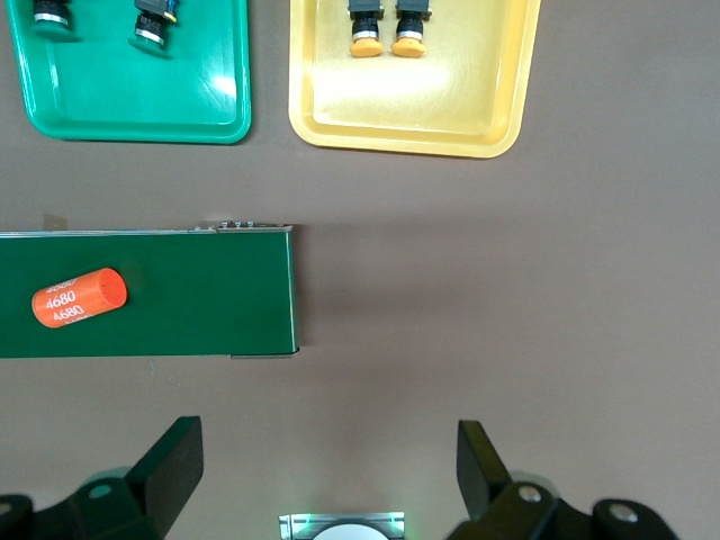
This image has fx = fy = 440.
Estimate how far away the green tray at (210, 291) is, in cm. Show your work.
Actual span: about 15.1 cm
Opposite edges: (148, 231), (149, 355)
Span in the image = sqrt((149 - 148)^2 + (355 - 231)^2) = 124 px
Depth = focal length * actual span / span in the image = 440 * 15.1 / 124 = 53.6 cm
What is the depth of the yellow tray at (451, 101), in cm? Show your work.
Actual span: about 27.1 cm
Opposite edges: (289, 78), (527, 78)
Span in the image = 527 - 289 = 238 px
Depth = focal length * actual span / span in the image = 440 * 27.1 / 238 = 50.1 cm
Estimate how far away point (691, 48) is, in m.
0.501
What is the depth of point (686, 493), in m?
0.677
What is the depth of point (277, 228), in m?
0.490
